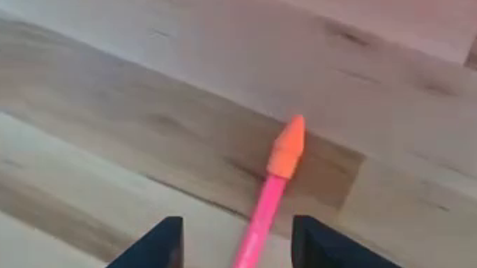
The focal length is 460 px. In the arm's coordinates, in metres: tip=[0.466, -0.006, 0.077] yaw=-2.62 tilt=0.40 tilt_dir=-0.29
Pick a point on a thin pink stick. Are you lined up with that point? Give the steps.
Thin pink stick: at (250, 240)
Spot straight below the gripper: (279, 191)
Gap right in the picture ≈ -0.012 m
Gap up in the picture ≈ -0.021 m
Picture right, in the arm's axes = (cos(yaw), sin(yaw)) = (cos(-2.62), sin(-2.62)) = (-0.867, -0.498)
Picture up, in the arm's axes = (-sin(yaw), cos(yaw)) = (0.498, -0.867)
Move = gap right × picture right + gap up × picture up = -0.012 × (-0.867, -0.498) + (-0.021) × (0.498, -0.867) = (0.000, 0.024) m
Goal = tip + move = (0.466, -0.006) + (0.000, 0.024) = (0.466, 0.018) m
Distance to move = √(0.000² + 0.024²) = 0.024 m
Lined up (within 0.02 m)? 0.024 ≥ 0.02, so no
